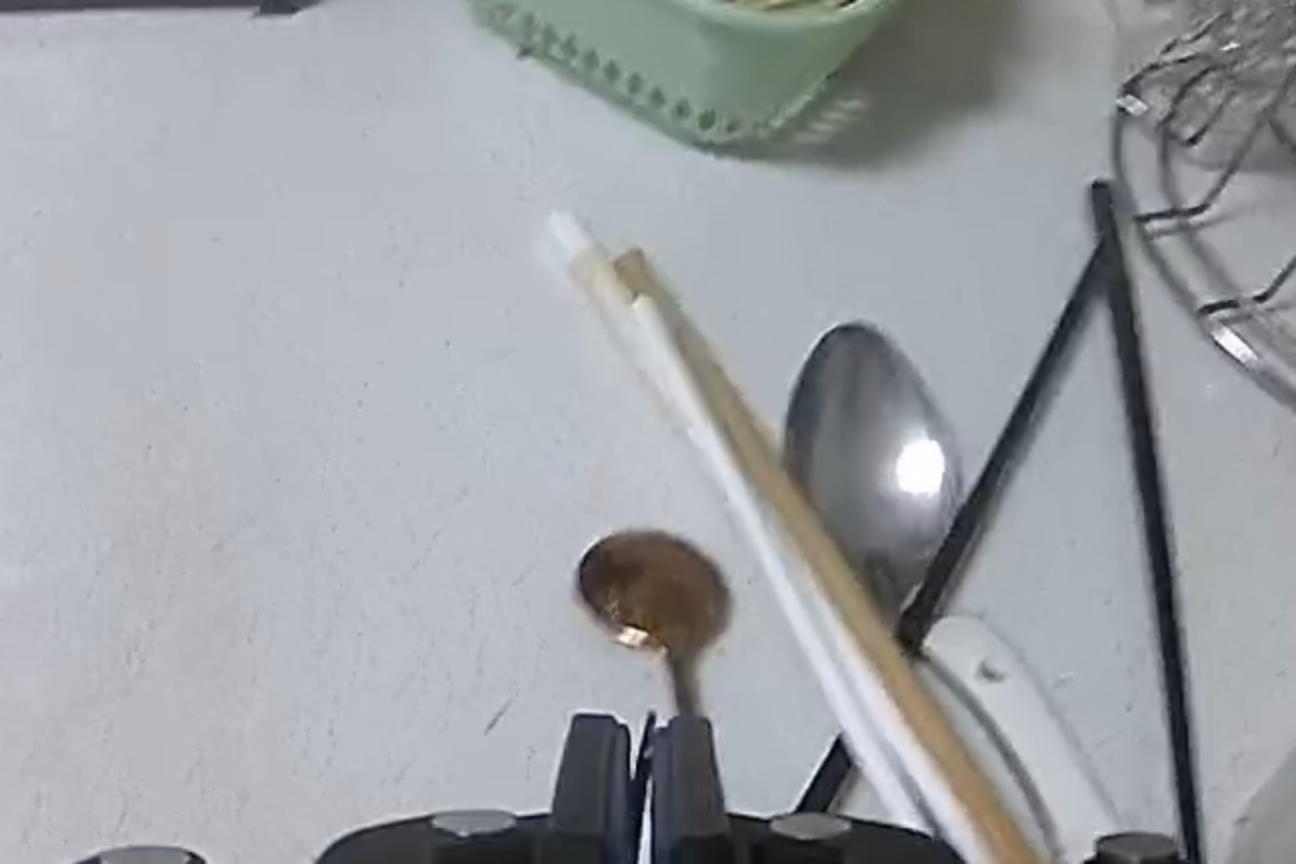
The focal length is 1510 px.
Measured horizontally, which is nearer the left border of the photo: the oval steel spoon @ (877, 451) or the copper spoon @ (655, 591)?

the copper spoon

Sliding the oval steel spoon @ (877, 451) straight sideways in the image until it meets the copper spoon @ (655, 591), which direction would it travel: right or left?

left

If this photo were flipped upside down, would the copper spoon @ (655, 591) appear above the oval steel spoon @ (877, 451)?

yes

